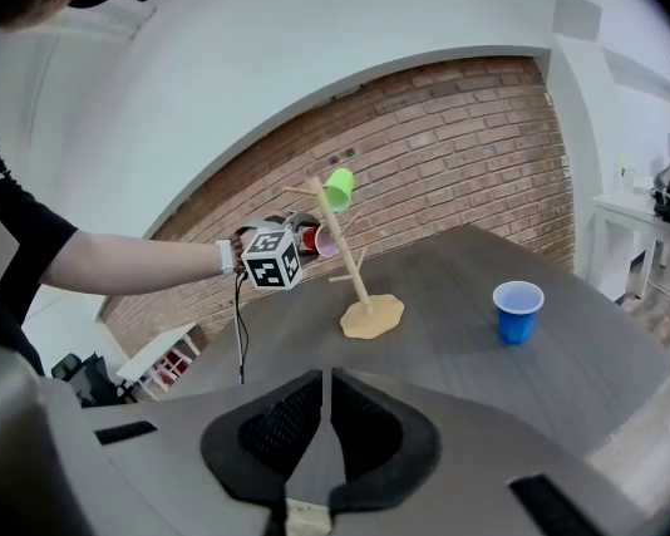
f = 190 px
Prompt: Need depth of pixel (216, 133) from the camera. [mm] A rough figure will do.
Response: 619 mm

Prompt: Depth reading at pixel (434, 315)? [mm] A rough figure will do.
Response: 372 mm

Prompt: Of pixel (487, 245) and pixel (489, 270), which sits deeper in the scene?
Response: pixel (487, 245)

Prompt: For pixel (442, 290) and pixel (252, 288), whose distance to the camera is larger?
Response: pixel (252, 288)

